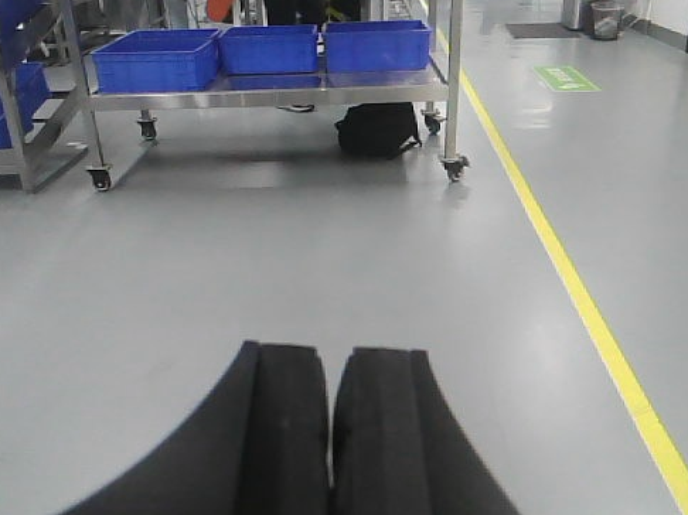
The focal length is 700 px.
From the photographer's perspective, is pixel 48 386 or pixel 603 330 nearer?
pixel 48 386

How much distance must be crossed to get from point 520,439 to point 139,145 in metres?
2.404

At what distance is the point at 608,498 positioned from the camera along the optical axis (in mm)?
1315

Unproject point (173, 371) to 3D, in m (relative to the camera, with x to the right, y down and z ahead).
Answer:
(-0.405, 0.271, 1.664)

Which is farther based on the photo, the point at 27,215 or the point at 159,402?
the point at 27,215

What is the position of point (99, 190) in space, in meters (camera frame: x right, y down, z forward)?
(-0.963, -0.266, 2.738)

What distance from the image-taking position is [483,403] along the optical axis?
5.096ft

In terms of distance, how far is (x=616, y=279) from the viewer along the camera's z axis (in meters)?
2.046

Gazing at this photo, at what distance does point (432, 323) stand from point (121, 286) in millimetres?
908

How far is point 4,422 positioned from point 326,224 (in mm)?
1225

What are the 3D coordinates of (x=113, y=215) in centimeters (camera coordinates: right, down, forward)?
(-83.3, -15.2, 251.7)

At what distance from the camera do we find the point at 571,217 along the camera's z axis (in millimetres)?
2439

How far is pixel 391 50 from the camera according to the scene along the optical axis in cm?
286.1

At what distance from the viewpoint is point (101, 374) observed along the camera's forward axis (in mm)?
1661

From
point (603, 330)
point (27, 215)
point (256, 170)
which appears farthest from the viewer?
point (256, 170)

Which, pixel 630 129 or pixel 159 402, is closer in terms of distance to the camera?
pixel 159 402

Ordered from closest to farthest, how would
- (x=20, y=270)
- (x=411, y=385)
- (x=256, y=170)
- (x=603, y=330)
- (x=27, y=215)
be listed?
1. (x=411, y=385)
2. (x=603, y=330)
3. (x=20, y=270)
4. (x=27, y=215)
5. (x=256, y=170)

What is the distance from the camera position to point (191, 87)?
264.2cm

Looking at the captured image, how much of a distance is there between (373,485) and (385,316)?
70.70 inches

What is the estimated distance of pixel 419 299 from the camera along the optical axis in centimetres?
195.7

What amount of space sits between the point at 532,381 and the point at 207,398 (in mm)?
1609

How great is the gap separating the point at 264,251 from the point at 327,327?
49.3 cm

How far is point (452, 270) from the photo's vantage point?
2.103m
